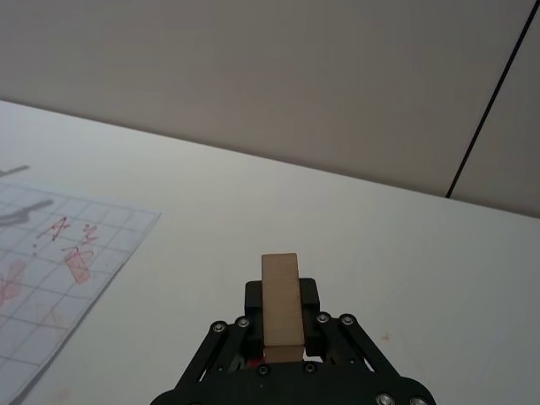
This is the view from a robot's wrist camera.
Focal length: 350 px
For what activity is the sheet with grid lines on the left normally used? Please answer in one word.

Writing

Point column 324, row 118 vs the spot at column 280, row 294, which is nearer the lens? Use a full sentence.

Looking at point column 324, row 118 and the spot at column 280, row 294, the camera sits closer to the spot at column 280, row 294.

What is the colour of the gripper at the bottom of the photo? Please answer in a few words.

Black

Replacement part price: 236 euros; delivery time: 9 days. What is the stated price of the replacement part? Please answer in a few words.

236 euros

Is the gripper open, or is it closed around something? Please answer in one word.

Closed

